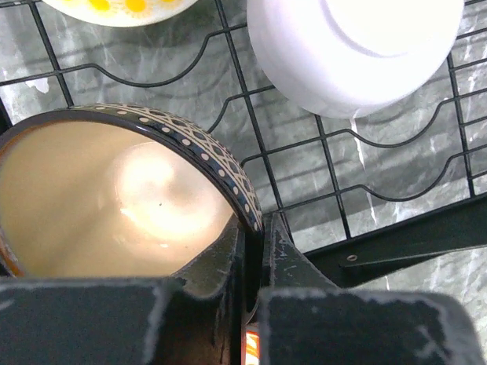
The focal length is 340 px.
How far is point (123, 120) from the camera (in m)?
0.11
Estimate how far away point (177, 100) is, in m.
0.21
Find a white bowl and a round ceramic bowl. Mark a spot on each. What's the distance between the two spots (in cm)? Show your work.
White bowl: at (353, 45), depth ≈ 14.6 cm
Round ceramic bowl: at (115, 190), depth ≈ 15.7 cm
Gap across the image ≈ 12.5 cm
Depth gap = 15.7 - 14.6 = 1.1 cm
Straight-line distance = √(gap across the image² + depth gap²) = √(12.5² + 1.1²) = 12.5 cm
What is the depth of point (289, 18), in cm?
14.7
